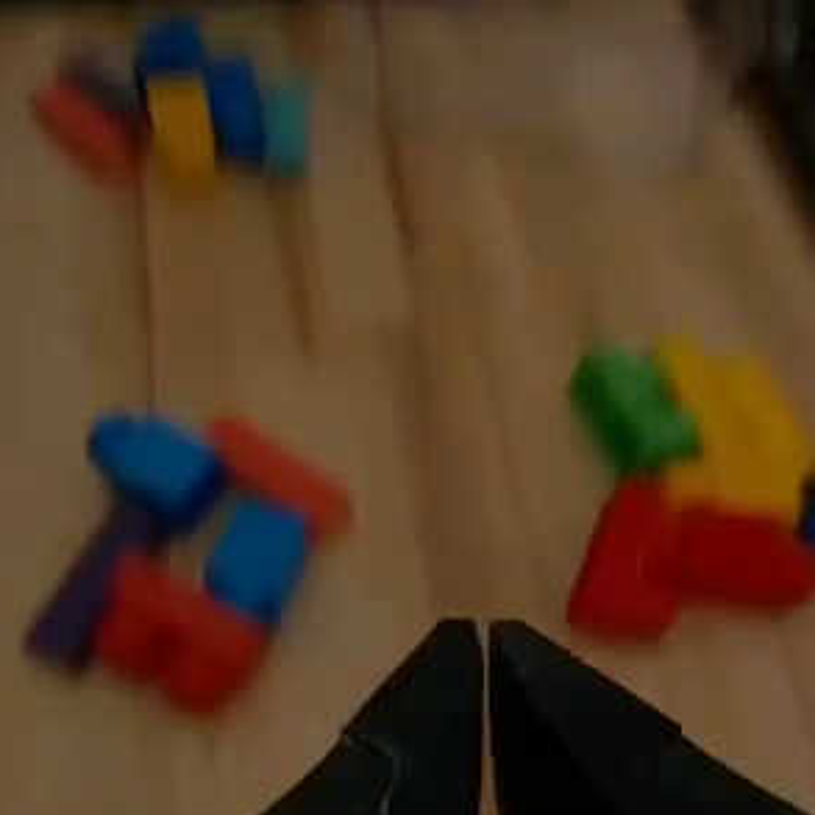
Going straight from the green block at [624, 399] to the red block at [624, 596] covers ten centimetres.
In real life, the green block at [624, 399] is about seven centimetres long.
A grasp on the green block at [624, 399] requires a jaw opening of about four centimetres.
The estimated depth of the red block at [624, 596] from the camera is thirty-seven centimetres.
